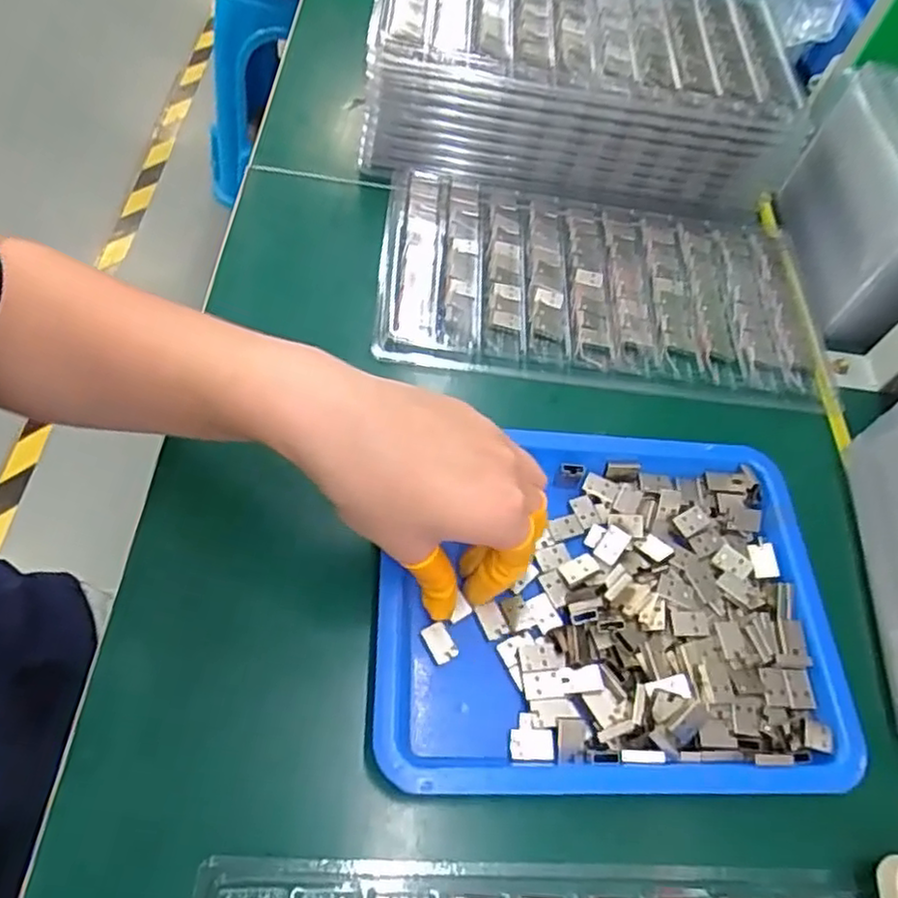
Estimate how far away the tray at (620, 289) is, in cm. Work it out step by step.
Opposite edges: (379, 266), (799, 314)
Real size ~ 28.2 cm
Apparent size = sqrt((799 - 379)**2 + (314 - 266)**2) = 423 px
Focal length ~ 690 px
Distance from the camera = focal length * real size / apparent size = 690 * 28.2 / 423 = 46.0 cm
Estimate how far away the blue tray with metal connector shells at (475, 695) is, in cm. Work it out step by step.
Opposite edges: (370, 720), (859, 720)
Real size ~ 23.3 cm
Apparent size = 859 - 370 = 489 px
Distance from the camera = focal length * real size / apparent size = 690 * 23.3 / 489 = 32.9 cm
